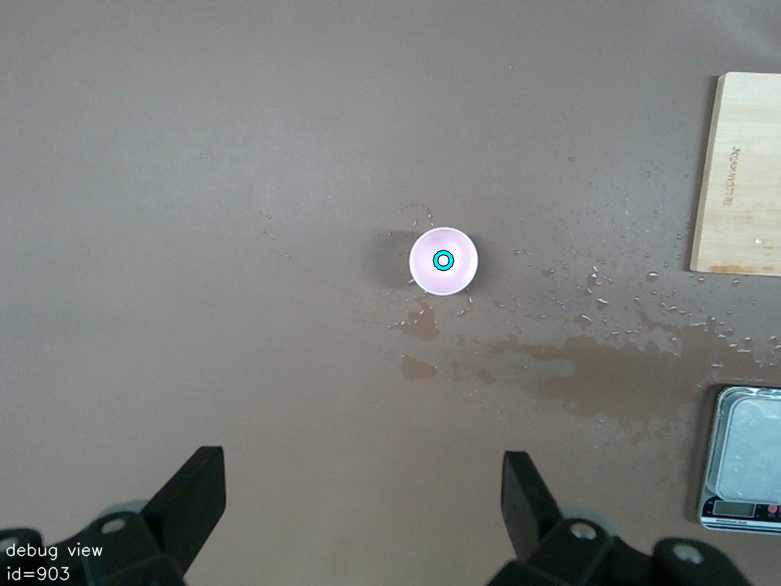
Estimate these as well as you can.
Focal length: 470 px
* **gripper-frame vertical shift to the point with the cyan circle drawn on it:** Up: 7.2 cm
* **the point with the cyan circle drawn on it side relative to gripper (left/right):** Right
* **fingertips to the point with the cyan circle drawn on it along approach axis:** 40.6 cm
